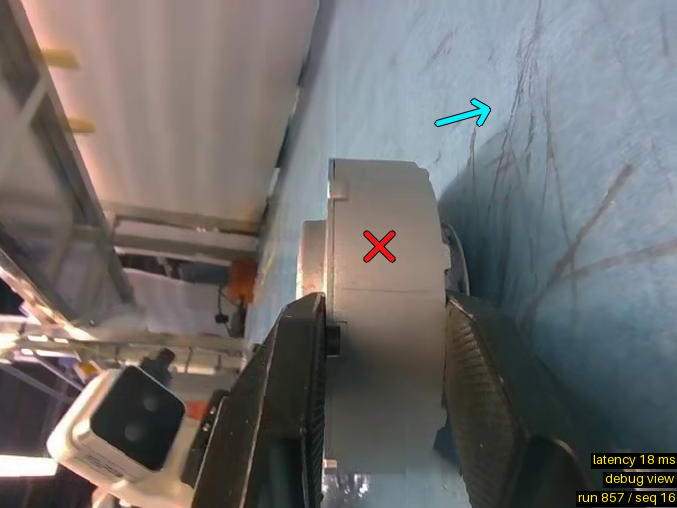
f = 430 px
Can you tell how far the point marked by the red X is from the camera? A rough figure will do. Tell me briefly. 10 cm or so.
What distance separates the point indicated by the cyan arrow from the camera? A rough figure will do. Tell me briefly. Approximately 14 cm.
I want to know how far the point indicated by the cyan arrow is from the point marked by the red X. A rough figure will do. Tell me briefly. About 8 cm apart.
